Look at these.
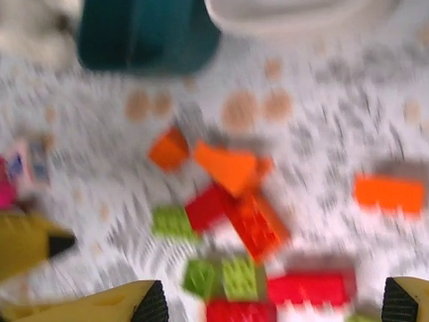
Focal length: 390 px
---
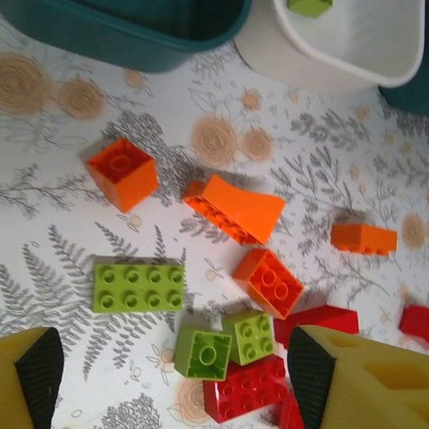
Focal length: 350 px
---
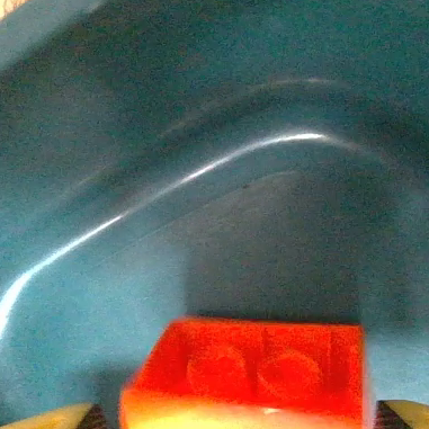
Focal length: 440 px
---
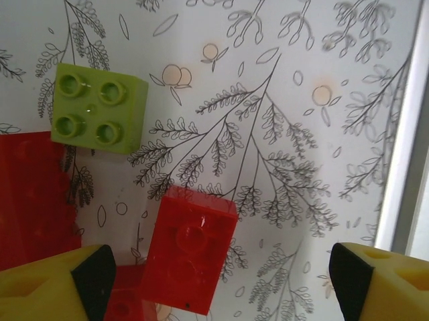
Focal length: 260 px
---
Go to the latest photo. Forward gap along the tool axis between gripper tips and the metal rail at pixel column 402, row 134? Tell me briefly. Approx. 1.8 inches.
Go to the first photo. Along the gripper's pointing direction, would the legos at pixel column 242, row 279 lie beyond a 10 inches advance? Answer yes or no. no
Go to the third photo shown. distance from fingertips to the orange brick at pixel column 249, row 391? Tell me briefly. 0.3 inches from the fingertips.
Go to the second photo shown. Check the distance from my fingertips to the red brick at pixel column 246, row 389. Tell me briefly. Something like 7.4 inches.
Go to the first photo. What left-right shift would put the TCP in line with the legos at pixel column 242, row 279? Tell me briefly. About 0.9 inches to the left.
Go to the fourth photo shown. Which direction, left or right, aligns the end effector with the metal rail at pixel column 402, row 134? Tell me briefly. I'm going with right.
